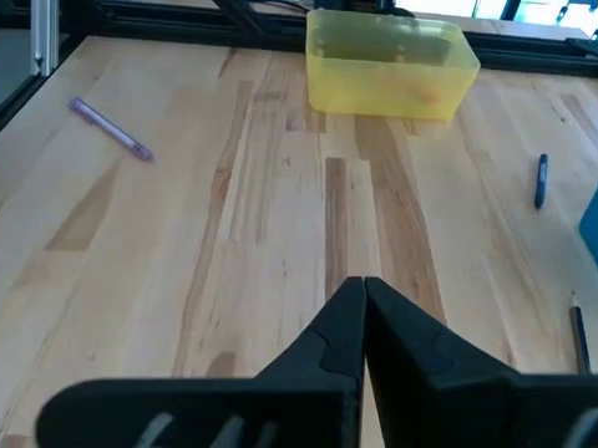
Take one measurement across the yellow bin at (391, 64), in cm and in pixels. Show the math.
Real size ≈ 17.8 cm
Edges: (306, 59), (477, 71)
Size in pixels = √((477 − 306)² + (71 − 59)²) = 171 px
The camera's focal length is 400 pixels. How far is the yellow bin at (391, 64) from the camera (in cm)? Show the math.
Distance from the camera = focal length × real size ÷ size in pixels = 400 × 17.8 ÷ 171 = 41.6 cm
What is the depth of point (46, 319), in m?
0.264
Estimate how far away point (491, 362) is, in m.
0.063
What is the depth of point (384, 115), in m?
0.458
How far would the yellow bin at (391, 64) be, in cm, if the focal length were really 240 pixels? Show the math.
Distance from the camera = focal length × real size ÷ size in pixels = 240 × 17.8 ÷ 171 = 25.0 cm
